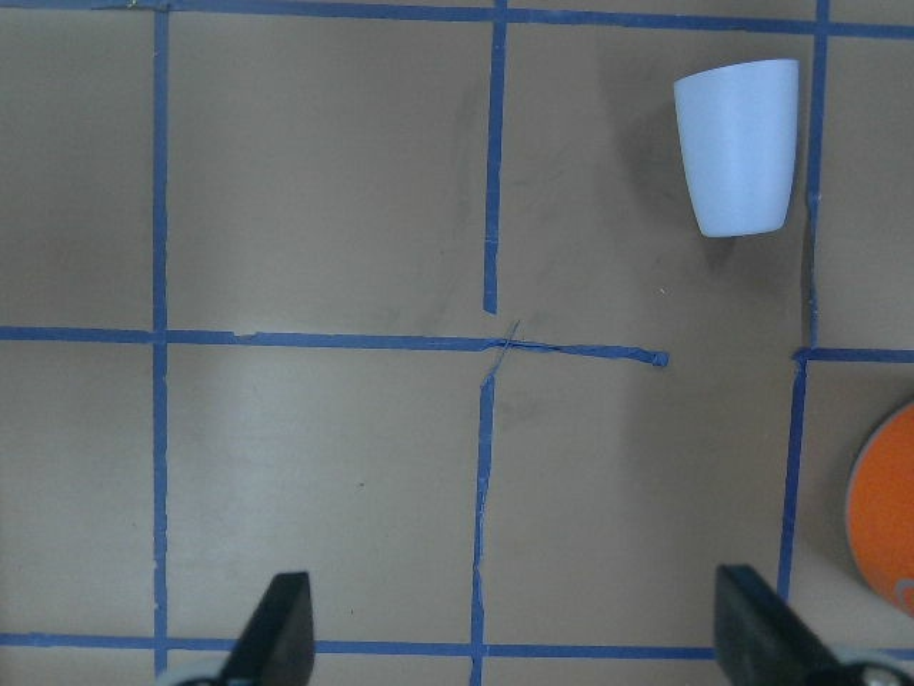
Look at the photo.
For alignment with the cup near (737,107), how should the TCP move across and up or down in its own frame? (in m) right: 0.162 m; up: 0.180 m
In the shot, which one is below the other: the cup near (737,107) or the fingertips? the fingertips
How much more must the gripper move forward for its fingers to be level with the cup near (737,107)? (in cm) around 28.2 cm
